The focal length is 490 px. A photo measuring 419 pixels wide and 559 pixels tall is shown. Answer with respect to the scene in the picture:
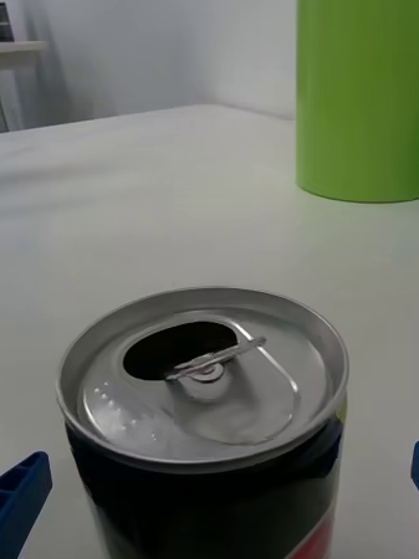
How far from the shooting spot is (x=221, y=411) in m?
0.08

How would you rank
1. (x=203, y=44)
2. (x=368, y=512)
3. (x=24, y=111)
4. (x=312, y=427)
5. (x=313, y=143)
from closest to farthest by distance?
(x=312, y=427)
(x=368, y=512)
(x=313, y=143)
(x=203, y=44)
(x=24, y=111)

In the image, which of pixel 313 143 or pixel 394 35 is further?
pixel 313 143

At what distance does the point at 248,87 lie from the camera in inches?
36.84

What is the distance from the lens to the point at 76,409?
8.2cm

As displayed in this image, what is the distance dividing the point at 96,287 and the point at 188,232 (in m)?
0.11

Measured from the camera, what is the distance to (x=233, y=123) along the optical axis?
0.85 m

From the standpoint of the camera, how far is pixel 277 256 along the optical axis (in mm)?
370

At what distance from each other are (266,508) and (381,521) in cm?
11.7

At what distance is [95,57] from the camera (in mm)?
1544

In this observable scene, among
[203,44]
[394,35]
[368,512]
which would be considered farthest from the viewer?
[203,44]

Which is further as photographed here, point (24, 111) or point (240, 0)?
point (24, 111)

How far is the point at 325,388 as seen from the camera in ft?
0.27

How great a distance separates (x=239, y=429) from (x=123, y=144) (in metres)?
0.72

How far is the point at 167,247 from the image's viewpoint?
1.300 ft

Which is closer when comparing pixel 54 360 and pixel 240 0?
pixel 54 360

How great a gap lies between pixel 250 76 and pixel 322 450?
0.93 meters

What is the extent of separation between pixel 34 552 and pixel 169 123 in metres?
0.80

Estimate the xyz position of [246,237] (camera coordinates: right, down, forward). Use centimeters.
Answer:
(3.1, -3.4, 40.6)

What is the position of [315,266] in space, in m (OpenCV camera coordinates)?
(0.076, -0.009, 0.351)

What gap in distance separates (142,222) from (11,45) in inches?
50.64

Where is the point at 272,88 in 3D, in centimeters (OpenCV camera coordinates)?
(11.1, -33.1, 87.7)

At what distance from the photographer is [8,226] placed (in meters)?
0.46
